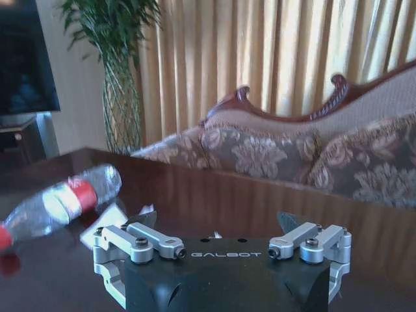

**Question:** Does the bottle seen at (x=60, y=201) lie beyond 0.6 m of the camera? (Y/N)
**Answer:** N.

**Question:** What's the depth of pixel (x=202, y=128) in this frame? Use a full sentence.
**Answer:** In this image, the depth of pixel (x=202, y=128) is roughly 1.88 m.

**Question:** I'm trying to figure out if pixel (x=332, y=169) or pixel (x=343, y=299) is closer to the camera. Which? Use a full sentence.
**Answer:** Of pixel (x=332, y=169) and pixel (x=343, y=299), the shallower in depth is pixel (x=343, y=299).

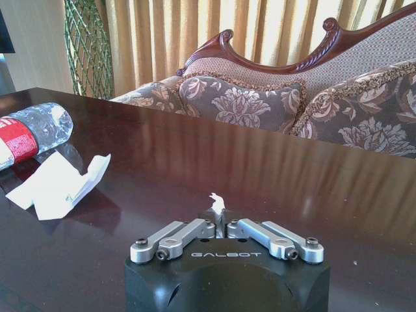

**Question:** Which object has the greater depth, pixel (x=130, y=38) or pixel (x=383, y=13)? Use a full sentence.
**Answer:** Between pixel (x=130, y=38) and pixel (x=383, y=13), the object deeper in the scene is pixel (x=130, y=38).

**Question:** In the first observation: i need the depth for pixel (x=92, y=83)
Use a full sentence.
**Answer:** Seen from the camera, pixel (x=92, y=83) lies at a depth of 2.73 m.

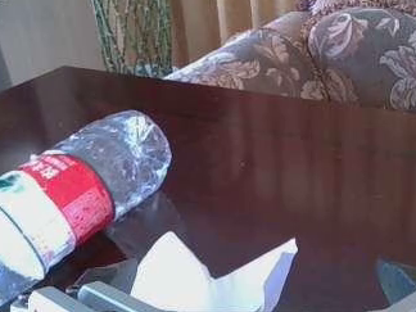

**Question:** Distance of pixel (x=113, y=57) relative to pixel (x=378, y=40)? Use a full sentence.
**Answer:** From pixel (x=378, y=40) to pixel (x=113, y=57) it is 1.18 m.

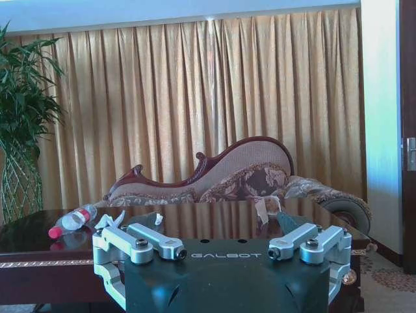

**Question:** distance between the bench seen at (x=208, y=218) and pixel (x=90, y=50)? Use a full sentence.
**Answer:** The bench seen at (x=208, y=218) and pixel (x=90, y=50) are 2.69 m apart.

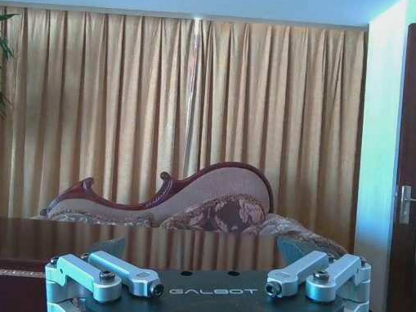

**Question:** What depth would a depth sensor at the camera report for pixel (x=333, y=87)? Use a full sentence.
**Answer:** Looking through the camera, pixel (x=333, y=87) is about 3.06 m away.

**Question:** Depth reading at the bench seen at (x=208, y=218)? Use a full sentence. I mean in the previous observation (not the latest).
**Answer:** The camera sees the bench seen at (x=208, y=218) at a depth of 0.85 m.

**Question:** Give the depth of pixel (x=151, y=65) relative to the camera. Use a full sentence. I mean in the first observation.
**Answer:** Relative to the camera, pixel (x=151, y=65) sits at a depth of 2.57 m.

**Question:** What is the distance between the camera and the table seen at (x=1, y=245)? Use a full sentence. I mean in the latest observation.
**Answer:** The estimated depth of the table seen at (x=1, y=245) from the camera is 0.82 m.

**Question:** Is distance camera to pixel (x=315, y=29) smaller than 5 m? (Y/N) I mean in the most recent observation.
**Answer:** Y.

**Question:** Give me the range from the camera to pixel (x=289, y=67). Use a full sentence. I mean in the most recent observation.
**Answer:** The image puts pixel (x=289, y=67) at a depth of 3.05 m.

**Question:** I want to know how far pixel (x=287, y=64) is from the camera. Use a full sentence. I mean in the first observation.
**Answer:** Looking through the camera, pixel (x=287, y=64) is about 2.00 m away.

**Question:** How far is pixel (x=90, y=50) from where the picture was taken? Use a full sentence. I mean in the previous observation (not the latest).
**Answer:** Seen from the camera, pixel (x=90, y=50) lies at a depth of 2.77 m.

